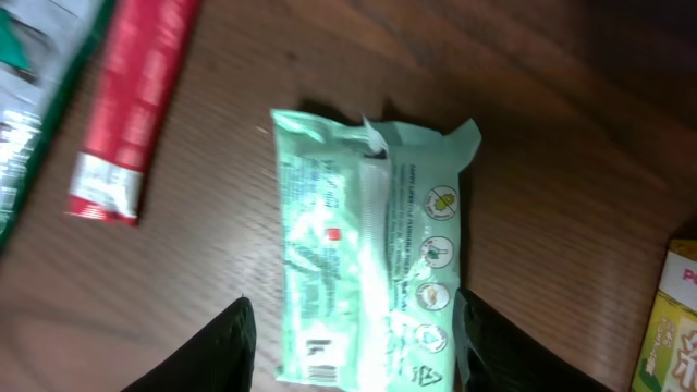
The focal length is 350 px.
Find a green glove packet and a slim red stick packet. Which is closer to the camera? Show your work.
Green glove packet: pixel (368, 174), depth ≈ 13.5 cm
Slim red stick packet: pixel (150, 26), depth ≈ 15.5 cm
Compare the depths: 13.5 < 15.5
Answer: green glove packet
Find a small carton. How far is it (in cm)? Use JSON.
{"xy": [667, 366], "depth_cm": 13.4}
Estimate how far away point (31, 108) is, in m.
0.17
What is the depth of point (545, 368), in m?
0.06
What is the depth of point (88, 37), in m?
0.16
